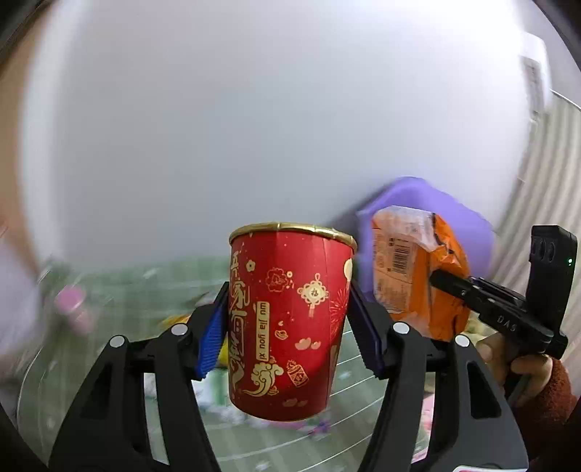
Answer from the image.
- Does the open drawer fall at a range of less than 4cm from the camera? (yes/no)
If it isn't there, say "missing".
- missing
- Which lies at a shorter distance from the camera: the spot at (148,228) or the spot at (235,410)?
- the spot at (235,410)
- Locate a red paper cup with one point. If it isn't there, say "missing".
- (288,322)
